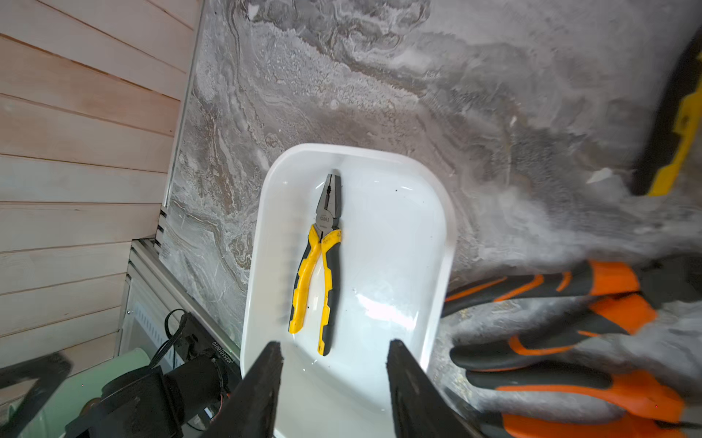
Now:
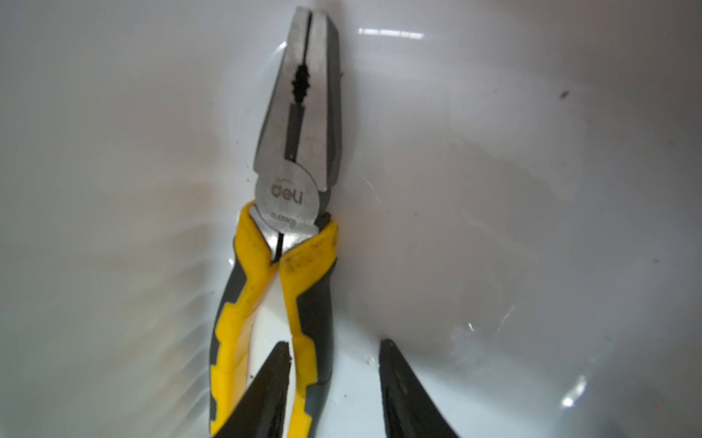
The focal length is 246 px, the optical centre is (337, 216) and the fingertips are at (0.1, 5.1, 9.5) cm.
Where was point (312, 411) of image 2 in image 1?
[330, 305]
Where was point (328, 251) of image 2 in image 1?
[336, 236]
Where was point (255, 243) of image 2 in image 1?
[315, 235]
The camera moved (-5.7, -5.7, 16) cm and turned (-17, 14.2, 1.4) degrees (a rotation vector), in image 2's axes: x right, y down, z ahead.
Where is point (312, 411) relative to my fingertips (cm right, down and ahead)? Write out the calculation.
Match in image 1: (330, 305)
Lens distortion: small
Corrected for the turn = (330, 305) rotated by (17, -14.2, -1.4) degrees = (270, 231)
Shift in y = 231 − 411 = -180 px
Pixels from centre = 231 − 216 = 15 px
Depth = (focal length × move down − pixels from centre × move ahead) ÷ shift = (246 × (-5.7) − 15 × 16) ÷ (-180) = (-1402.2 − 240) ÷ (-180) = -1642.2 ÷ (-180) = 9.1 cm
Right of the camera ≈ -0.9 cm
Down from the camera ≈ 6.8 cm
From the fingertips = (right, down, depth) − fingertips = (-0.9, 6.8, 9.1) − (0.1, 5.1, 9.5) = (-1.0, 1.7, -0.4) cm
Between the fingers? maybe
